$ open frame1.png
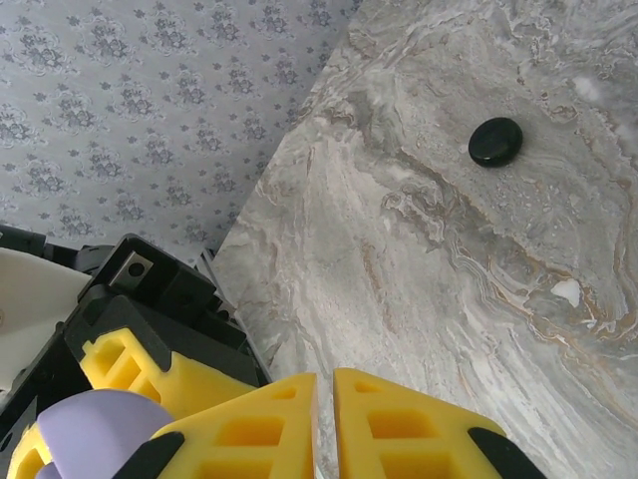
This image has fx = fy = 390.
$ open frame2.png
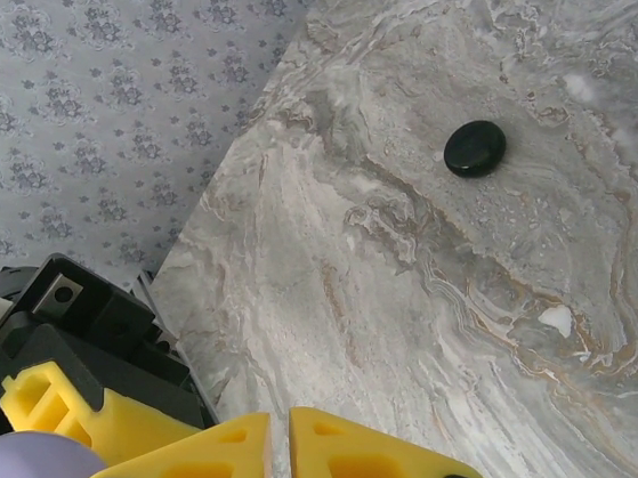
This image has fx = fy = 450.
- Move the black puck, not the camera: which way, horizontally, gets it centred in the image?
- Left.
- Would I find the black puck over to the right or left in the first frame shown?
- Right.
